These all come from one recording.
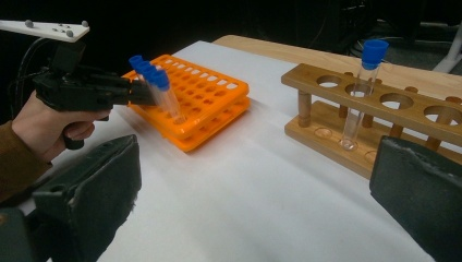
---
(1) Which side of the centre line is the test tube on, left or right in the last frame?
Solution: Left.
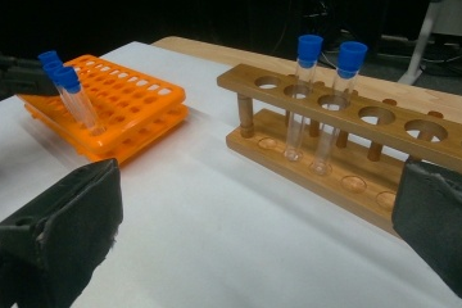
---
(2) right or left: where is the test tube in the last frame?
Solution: Right.
